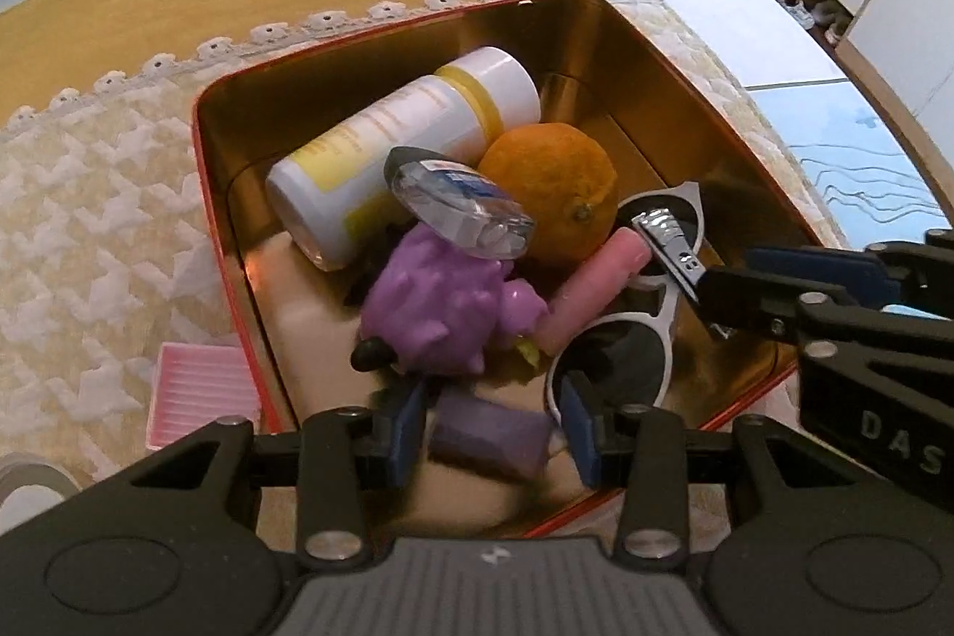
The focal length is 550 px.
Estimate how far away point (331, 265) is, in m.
0.179
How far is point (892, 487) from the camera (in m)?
0.060
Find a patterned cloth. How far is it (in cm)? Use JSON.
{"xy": [65, 252], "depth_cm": 19.9}
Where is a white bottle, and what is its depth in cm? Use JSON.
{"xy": [327, 189], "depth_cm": 16.8}
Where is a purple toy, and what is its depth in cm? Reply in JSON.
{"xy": [436, 304], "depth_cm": 15.4}
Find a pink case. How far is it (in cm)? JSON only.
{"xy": [199, 382], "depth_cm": 17.7}
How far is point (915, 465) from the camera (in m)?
0.065
